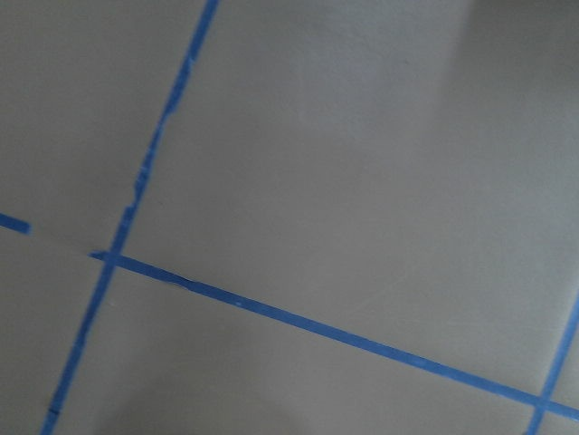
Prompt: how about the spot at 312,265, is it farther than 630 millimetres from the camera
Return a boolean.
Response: false

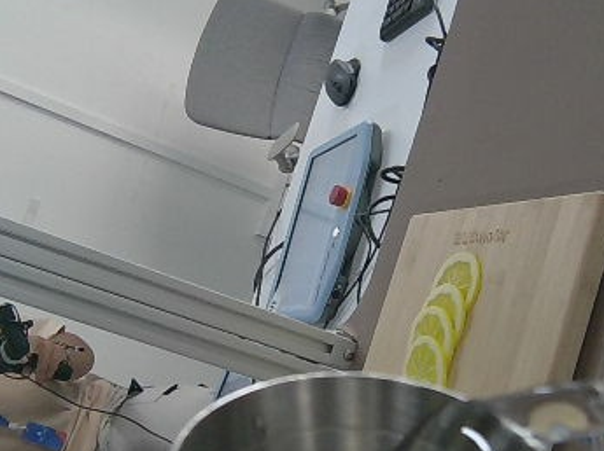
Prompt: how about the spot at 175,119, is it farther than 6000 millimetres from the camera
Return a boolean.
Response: false

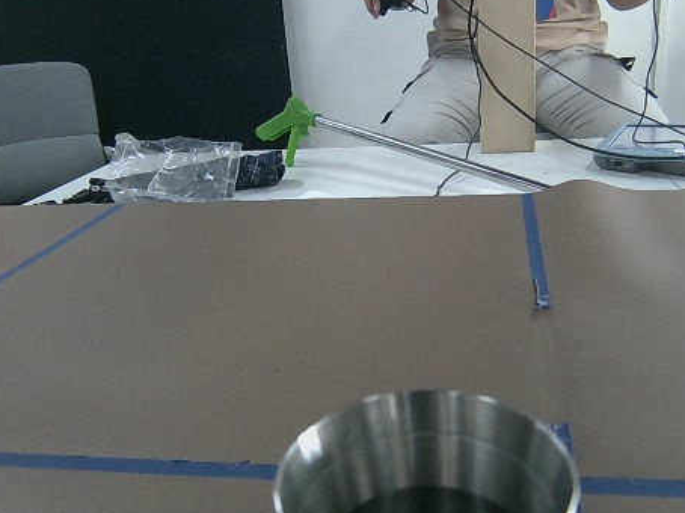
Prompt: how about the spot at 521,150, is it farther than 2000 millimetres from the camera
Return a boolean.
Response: false

